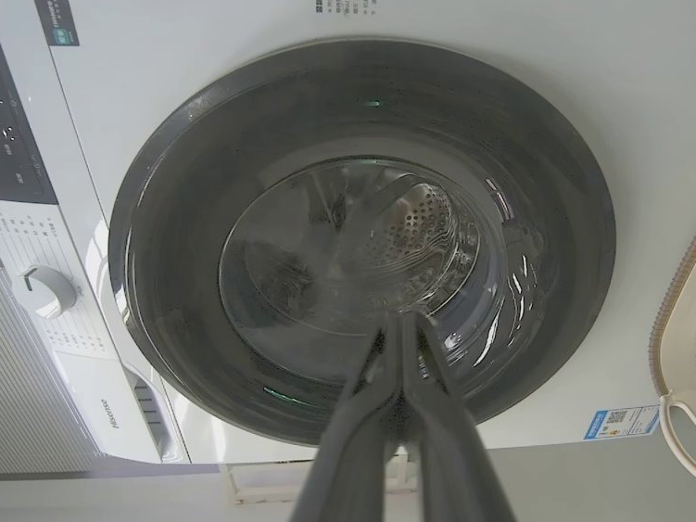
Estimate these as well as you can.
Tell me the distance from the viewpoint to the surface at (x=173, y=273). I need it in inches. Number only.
16.5
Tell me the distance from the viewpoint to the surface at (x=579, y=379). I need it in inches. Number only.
21.1
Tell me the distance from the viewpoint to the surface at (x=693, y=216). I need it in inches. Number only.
16.3
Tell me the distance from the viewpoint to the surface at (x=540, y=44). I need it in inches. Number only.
13.1
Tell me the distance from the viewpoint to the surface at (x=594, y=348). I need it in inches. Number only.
20.0
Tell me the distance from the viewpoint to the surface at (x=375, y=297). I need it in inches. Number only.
20.3
